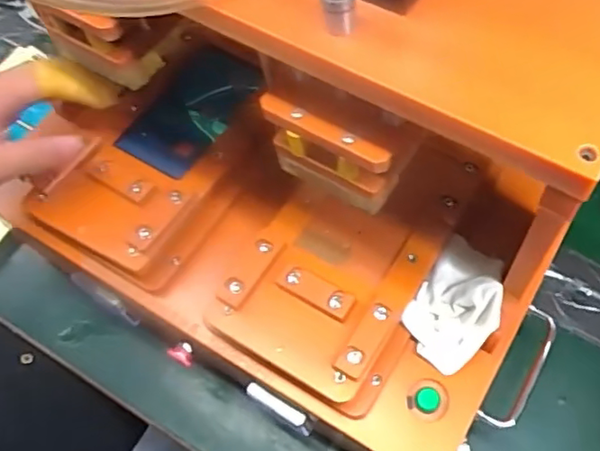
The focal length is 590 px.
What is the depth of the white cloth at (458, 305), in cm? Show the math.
Edge pixels: (499, 259), (431, 365)
True size ≈ 8.9 cm
Size in the image = √((499 - 431)² + (365 - 259)²) = 126 px
Distance from the camera = focal length × true size / size in the image = 590 × 8.9 / 126 = 41.7 cm
